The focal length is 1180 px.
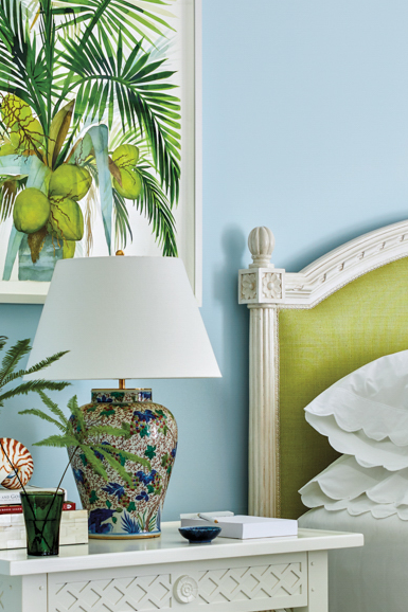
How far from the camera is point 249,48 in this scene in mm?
3012

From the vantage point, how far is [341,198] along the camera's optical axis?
3.13m

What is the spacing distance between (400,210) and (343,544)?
1155 mm

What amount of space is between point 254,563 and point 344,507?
0.47 m

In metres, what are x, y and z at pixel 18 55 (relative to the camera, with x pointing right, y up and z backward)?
(-0.42, 0.56, -2.67)

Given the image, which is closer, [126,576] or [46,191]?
[126,576]

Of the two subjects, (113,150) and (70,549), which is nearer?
(70,549)

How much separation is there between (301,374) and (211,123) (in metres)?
0.66

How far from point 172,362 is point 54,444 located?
0.97ft

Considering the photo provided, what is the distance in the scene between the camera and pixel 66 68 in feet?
8.96

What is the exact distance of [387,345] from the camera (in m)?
3.05

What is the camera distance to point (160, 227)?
9.24ft

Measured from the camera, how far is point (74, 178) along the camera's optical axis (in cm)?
271

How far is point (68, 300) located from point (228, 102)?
869 millimetres

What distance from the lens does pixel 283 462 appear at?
2.87 m

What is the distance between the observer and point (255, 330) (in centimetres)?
286

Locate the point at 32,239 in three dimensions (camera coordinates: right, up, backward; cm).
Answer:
(-39, 15, -265)

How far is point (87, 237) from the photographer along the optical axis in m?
2.71

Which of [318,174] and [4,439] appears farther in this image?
[318,174]

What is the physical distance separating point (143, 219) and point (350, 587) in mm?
978

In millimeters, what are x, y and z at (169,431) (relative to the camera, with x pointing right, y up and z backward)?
(-72, -257, -2396)
